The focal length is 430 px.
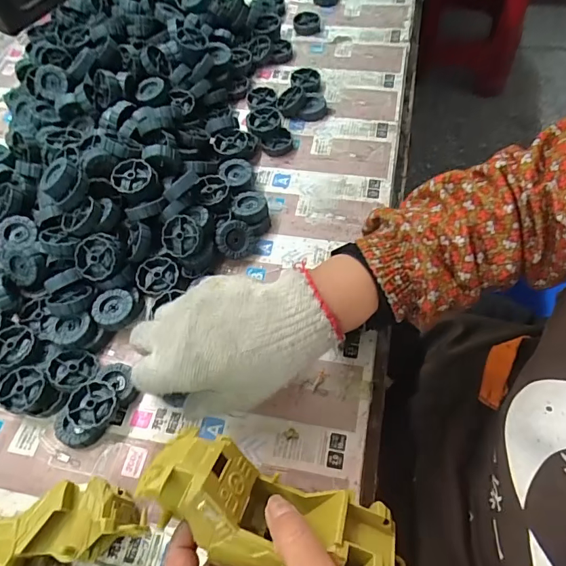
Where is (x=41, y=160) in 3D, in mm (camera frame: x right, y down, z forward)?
(-278, -141, 510)

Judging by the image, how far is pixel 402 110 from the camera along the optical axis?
544 millimetres

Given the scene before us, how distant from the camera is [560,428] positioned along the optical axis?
24.6 centimetres

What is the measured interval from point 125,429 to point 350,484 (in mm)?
195

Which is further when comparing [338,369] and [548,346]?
[338,369]

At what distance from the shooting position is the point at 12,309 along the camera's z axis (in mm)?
412

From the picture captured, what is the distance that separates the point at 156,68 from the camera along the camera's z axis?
1.712 feet

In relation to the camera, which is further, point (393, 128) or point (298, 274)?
point (393, 128)

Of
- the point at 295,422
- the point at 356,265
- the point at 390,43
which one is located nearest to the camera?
the point at 356,265

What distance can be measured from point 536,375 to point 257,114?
413 mm

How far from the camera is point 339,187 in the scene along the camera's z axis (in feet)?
1.601

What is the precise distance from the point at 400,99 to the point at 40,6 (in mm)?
560

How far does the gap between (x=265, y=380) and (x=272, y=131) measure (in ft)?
1.065

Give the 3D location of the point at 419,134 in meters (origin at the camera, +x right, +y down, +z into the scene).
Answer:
(0.407, -0.441, 1.288)

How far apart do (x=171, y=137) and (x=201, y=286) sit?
0.213 meters

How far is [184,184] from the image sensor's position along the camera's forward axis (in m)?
0.433

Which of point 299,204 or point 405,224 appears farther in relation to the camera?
point 299,204

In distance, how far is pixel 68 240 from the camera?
42.1 cm

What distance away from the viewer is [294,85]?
0.549 metres

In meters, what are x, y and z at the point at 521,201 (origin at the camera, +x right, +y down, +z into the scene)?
(0.169, -0.057, 0.301)

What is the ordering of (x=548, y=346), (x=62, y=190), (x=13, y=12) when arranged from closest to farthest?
(x=548, y=346), (x=62, y=190), (x=13, y=12)

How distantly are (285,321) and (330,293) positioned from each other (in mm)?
41

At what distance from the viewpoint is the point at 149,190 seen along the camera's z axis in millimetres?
442
